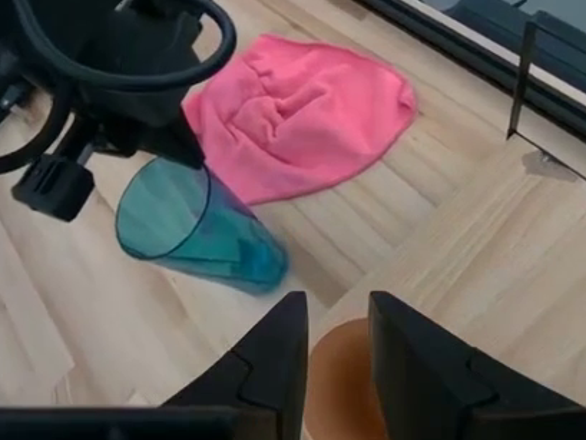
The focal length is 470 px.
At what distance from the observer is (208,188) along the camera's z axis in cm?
35.6

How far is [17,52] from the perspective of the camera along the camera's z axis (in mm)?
244

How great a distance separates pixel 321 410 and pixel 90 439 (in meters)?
0.252

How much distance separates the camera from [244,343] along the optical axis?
7.9 cm

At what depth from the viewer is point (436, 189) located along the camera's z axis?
44.9 cm

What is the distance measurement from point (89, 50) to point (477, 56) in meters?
0.377

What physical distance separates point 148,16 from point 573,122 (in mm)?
362

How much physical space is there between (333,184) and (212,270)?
0.174 m

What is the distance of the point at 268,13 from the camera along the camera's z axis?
0.607m

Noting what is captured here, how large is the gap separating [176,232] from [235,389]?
32.2 cm

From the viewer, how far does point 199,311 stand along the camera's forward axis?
0.488m

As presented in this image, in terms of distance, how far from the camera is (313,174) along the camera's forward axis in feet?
1.600

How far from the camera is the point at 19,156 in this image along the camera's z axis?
287mm

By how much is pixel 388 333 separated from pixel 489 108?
43.3cm

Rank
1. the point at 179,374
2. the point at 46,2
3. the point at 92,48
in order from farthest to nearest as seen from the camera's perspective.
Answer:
the point at 179,374
the point at 92,48
the point at 46,2

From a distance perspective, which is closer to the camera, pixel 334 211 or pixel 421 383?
pixel 421 383

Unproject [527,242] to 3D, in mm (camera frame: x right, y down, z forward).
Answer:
(185, 18, 365)

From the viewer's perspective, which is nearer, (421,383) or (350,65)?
(421,383)

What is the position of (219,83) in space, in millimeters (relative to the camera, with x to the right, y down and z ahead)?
(-85, -159, 553)

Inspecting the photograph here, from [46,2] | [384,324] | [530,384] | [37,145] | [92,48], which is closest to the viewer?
[530,384]

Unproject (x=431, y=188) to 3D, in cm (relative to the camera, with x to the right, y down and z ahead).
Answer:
(13.4, -3.0, 45.2)

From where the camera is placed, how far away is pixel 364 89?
505 millimetres

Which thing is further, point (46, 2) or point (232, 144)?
point (232, 144)
